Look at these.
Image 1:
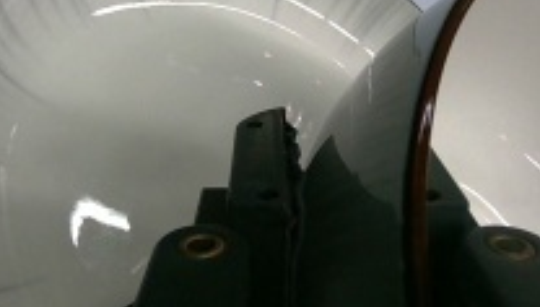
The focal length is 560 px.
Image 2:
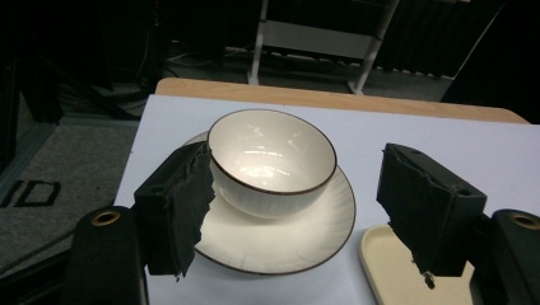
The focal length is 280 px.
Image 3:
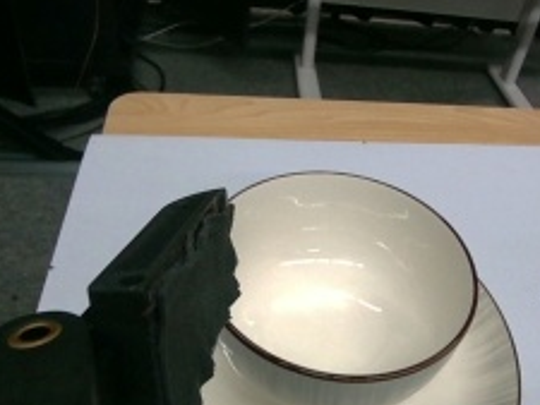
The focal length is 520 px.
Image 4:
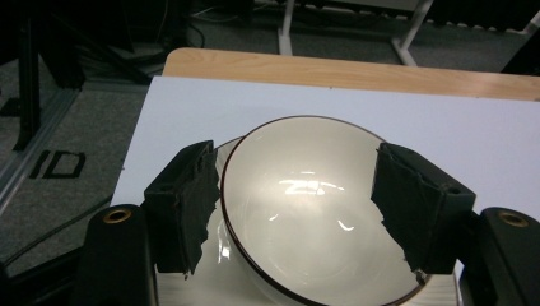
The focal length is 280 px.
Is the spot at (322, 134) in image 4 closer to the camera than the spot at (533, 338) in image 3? yes
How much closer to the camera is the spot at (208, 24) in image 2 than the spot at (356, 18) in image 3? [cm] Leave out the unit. 54.8
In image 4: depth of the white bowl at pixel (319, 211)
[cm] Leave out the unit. 20.5
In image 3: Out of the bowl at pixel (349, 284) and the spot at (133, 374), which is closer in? spot at (133, 374)
